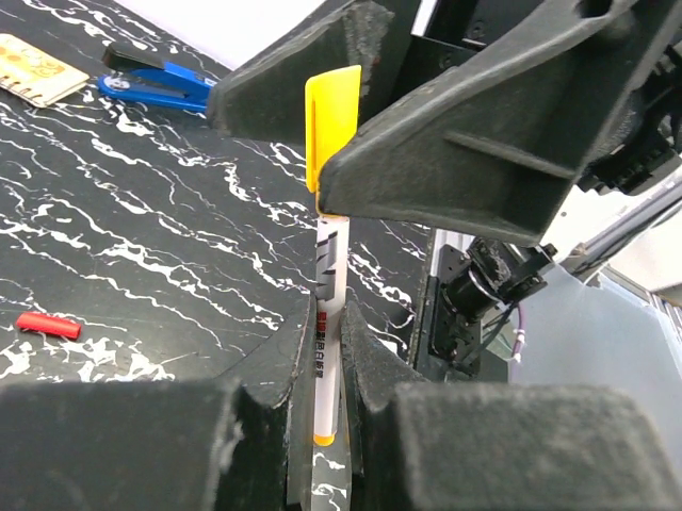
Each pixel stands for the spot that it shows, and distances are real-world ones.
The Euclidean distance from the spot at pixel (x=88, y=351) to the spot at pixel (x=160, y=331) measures 57 millimetres.
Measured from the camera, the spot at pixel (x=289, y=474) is 62 millimetres away.
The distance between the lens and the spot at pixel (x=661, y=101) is 224 millimetres.
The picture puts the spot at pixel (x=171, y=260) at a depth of 414 millimetres.
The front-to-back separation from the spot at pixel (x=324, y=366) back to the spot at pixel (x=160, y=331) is 234 millimetres.
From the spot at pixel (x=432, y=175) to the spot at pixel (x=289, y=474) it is 77 millimetres.
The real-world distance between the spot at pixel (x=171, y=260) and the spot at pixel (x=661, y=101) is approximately 398 millimetres.
